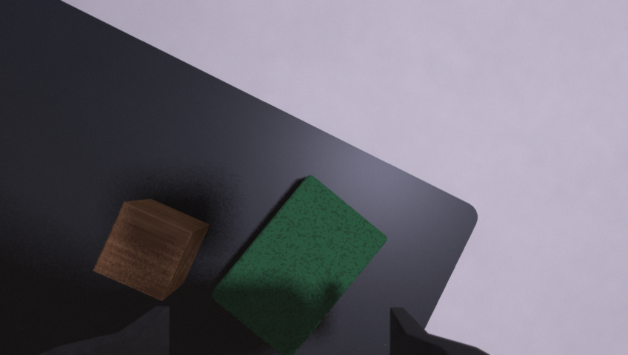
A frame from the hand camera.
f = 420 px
Does the ray from the fingers go within 1.3in of the cube at (151,248)? -> Nope
Say the move that gets the fingers lined up with pixel (0,4). Round it. -> 7in to the left / 7in up
My fingers need to get to the sponge at (298,266). Left or right, up or down, forward or back, by how much each? Round it. -> 0in to the right / 0in up / 3in forward
What's the depth of pixel (3,328) in this frame? Round it. -> Around 10in
